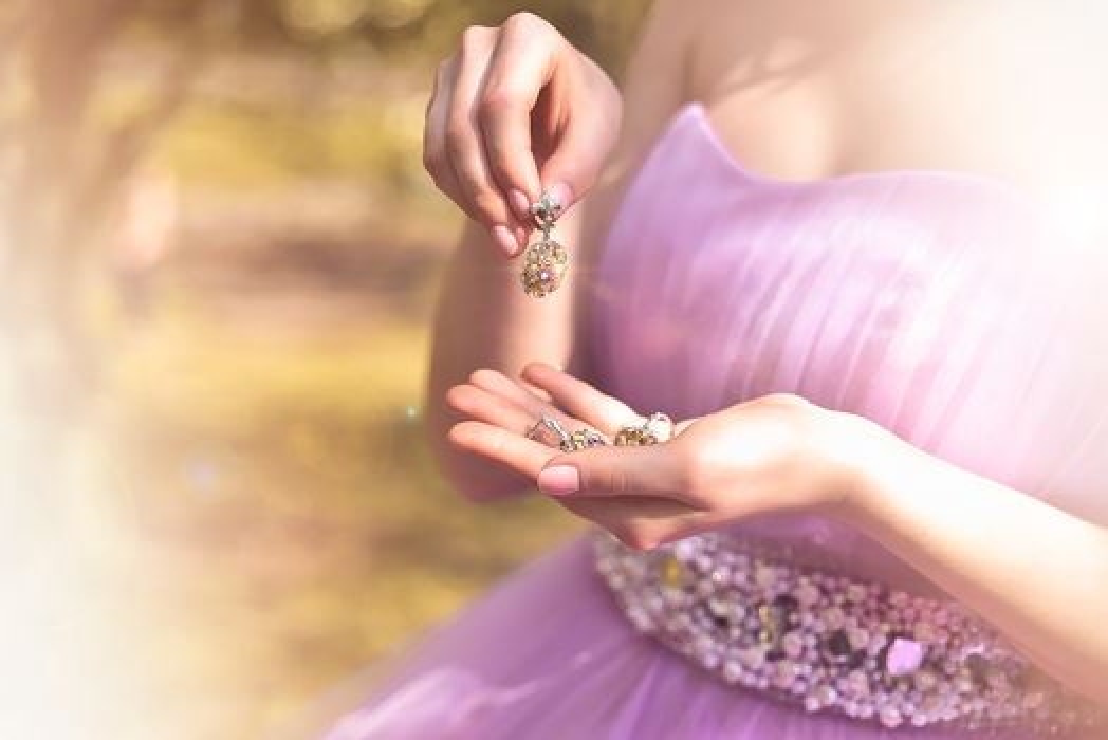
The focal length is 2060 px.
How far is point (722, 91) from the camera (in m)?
1.029
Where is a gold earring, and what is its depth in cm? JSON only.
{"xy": [544, 252], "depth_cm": 83.4}
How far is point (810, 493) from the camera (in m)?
0.842
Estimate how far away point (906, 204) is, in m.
0.926
